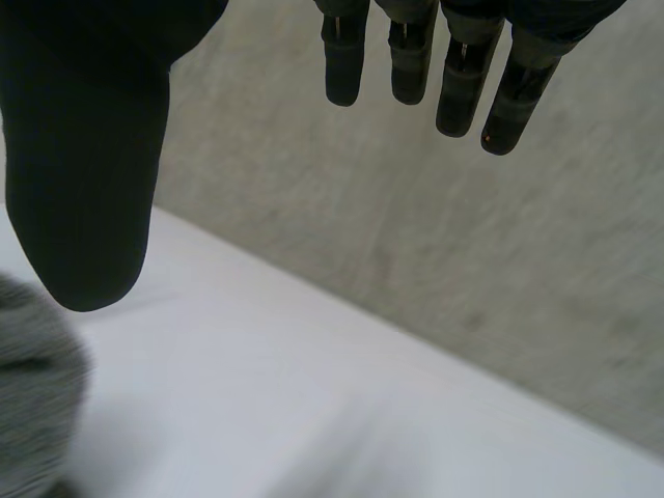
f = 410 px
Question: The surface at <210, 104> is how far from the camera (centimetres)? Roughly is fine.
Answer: 86 cm.

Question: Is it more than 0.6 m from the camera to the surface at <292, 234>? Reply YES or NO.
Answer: YES.

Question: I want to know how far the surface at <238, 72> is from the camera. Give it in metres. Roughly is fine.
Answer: 0.82 m.

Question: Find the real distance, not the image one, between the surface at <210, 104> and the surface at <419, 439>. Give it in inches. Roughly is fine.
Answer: 29 in.

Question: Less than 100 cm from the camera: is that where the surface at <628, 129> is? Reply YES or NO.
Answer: YES.

